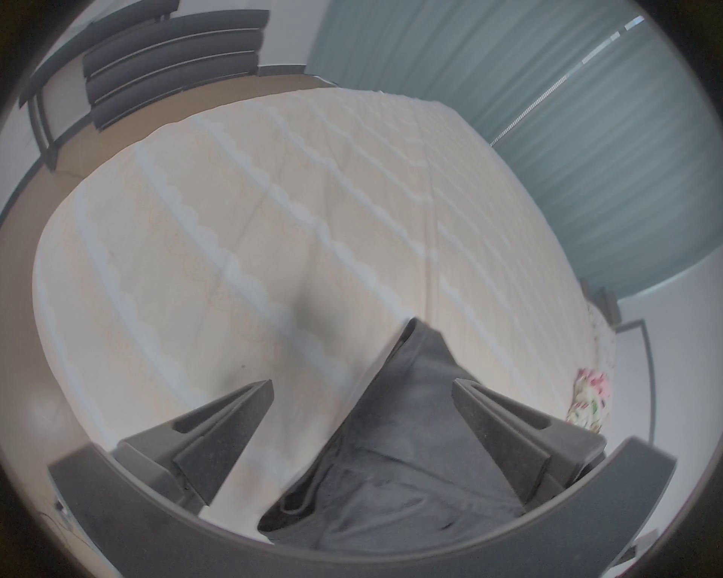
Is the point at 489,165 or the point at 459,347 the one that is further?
the point at 489,165

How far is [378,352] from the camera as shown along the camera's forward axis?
0.500 feet

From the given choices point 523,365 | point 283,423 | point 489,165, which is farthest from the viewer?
point 489,165

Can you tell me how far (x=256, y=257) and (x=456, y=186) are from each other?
1.176 ft

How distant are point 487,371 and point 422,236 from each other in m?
0.183

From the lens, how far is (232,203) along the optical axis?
139 millimetres

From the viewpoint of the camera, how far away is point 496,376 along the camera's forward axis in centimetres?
20.7

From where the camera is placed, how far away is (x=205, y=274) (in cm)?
11.5

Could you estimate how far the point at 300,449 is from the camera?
0.346ft

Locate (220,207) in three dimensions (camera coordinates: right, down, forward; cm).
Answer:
(-11.5, -6.7, 13.3)

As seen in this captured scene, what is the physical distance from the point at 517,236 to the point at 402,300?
429 millimetres

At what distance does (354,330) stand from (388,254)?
0.275 ft

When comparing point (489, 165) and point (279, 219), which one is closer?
point (279, 219)

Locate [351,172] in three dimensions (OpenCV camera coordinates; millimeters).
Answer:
(-11, -137, 211)

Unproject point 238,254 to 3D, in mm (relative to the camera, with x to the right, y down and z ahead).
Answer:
(-91, -26, 130)

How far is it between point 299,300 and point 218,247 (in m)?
0.074

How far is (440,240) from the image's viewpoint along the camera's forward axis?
0.767 ft

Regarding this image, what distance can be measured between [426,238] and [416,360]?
5.63 inches

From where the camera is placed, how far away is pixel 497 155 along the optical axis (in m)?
0.731

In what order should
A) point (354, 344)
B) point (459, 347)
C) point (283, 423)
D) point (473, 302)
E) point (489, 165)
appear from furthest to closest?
point (489, 165) → point (473, 302) → point (459, 347) → point (354, 344) → point (283, 423)

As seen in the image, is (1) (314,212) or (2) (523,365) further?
(2) (523,365)

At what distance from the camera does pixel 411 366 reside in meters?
0.149

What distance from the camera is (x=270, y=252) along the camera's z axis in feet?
0.463
